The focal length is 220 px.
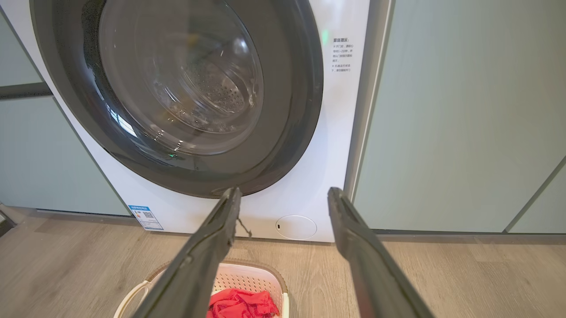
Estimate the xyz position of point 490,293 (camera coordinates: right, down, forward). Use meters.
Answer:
(0.522, 0.341, 0.510)

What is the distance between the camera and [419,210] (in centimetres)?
54.1

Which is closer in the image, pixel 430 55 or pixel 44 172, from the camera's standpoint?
pixel 430 55

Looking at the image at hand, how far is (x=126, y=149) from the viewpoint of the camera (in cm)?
46.1

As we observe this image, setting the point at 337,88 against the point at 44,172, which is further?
the point at 44,172

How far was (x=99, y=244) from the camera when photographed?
0.693m

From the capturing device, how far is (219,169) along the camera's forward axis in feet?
1.494

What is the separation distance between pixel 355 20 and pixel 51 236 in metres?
1.123

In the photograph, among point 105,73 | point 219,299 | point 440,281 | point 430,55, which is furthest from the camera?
point 440,281

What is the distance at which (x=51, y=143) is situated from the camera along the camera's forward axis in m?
0.519

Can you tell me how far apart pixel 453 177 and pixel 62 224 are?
1.253 m

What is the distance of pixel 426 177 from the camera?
48.3cm

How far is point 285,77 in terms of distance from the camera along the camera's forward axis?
0.341m

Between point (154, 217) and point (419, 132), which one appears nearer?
point (419, 132)

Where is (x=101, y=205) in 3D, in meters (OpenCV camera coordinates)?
(-0.554, 0.147, 0.655)

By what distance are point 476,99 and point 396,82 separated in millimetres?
154

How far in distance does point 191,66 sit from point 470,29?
0.463 m

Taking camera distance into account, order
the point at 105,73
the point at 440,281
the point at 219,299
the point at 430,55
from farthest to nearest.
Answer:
1. the point at 440,281
2. the point at 219,299
3. the point at 105,73
4. the point at 430,55

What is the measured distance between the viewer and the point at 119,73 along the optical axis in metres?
0.400

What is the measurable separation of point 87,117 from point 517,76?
0.797 meters

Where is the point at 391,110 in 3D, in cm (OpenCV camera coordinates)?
(20.5, -8.8, 40.2)

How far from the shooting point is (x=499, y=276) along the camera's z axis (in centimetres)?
54.2

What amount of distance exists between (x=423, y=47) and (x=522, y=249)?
708 millimetres
